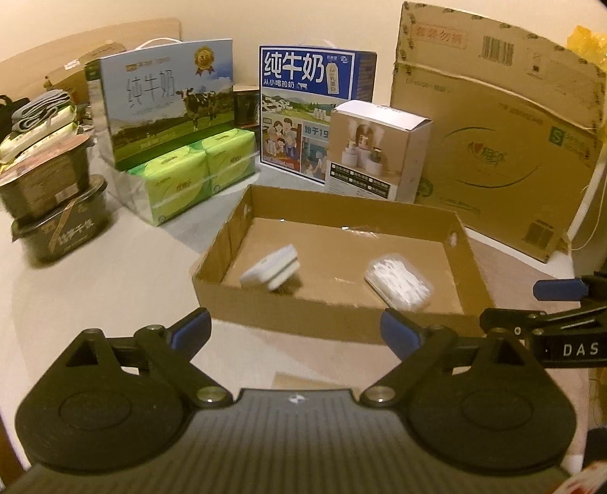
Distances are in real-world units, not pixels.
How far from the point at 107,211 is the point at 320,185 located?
1.451ft

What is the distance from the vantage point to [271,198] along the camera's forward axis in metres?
0.445

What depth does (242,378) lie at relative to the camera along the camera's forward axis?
0.864 feet

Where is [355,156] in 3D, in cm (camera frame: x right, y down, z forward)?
(8.0, -13.8, 42.1)

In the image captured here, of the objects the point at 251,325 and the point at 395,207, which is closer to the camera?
the point at 251,325

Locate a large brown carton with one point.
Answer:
(508, 144)

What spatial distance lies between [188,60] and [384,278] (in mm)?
476

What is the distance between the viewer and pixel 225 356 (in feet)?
0.920

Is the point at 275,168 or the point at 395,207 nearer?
the point at 395,207

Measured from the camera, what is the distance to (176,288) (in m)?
0.347

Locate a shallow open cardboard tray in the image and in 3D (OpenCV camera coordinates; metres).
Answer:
(335, 313), at (0.031, 0.064, 0.271)

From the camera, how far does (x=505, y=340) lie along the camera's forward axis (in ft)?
0.252

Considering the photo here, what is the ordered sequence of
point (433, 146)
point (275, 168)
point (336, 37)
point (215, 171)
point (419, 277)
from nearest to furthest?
point (419, 277) → point (433, 146) → point (215, 171) → point (275, 168) → point (336, 37)

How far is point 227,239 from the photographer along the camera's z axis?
36.4 centimetres

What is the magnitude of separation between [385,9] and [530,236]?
92.8cm

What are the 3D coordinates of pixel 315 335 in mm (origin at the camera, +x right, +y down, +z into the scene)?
(13, 96, 303)

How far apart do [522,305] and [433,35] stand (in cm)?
46.1

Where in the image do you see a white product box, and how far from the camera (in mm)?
(377, 151), 393 mm

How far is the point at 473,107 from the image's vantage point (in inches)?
14.67

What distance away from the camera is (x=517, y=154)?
1.197 ft
